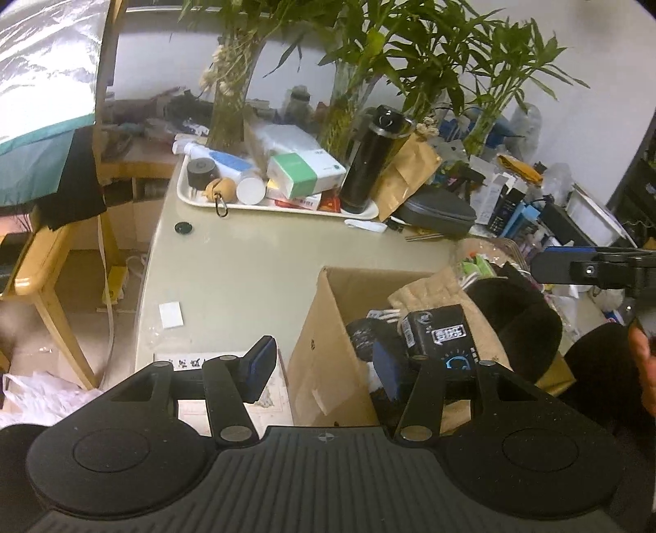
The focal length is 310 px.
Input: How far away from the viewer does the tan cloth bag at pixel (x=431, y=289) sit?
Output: 24.0 cm
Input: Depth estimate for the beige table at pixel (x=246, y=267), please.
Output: 45.8 cm
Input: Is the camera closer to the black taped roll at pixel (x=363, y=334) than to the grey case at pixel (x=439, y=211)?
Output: Yes
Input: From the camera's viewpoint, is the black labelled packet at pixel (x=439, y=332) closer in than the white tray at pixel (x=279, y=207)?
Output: Yes
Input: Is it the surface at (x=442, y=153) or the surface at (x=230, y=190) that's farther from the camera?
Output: The surface at (x=442, y=153)
